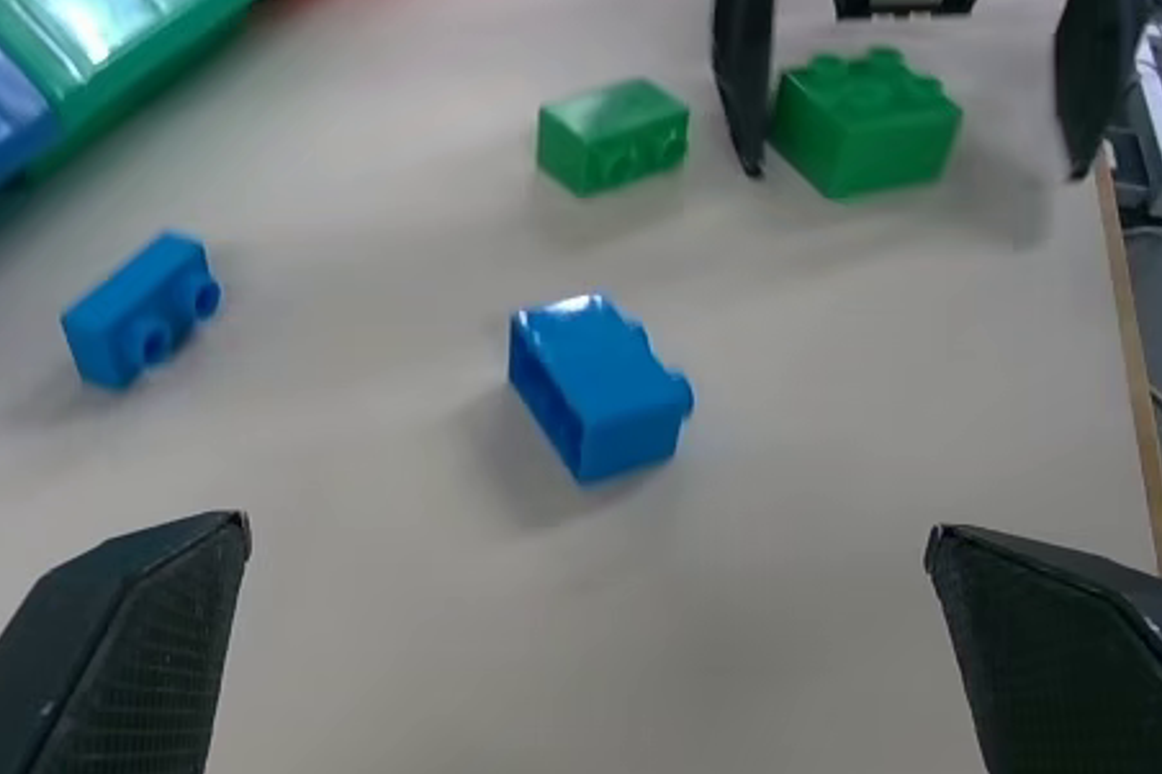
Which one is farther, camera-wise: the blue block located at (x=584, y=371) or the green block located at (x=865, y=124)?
The green block
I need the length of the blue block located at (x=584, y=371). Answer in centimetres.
3.6 centimetres
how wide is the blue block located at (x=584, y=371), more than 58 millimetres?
Nope
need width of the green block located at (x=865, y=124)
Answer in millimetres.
44 millimetres
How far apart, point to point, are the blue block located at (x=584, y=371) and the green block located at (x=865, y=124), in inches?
4.3 inches
